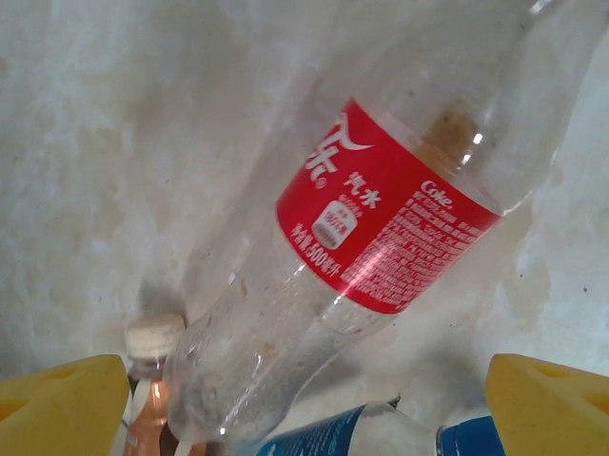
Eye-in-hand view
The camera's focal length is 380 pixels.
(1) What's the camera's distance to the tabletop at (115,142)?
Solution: 9.0 inches.
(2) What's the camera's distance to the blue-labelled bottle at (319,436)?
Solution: 6.4 inches.
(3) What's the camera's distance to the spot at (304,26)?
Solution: 6.5 inches.
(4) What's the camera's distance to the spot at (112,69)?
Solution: 8.6 inches.
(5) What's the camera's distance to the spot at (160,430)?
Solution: 8.0 inches.
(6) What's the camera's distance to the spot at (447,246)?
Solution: 4.2 inches.
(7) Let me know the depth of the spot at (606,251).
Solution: 5.2 inches.
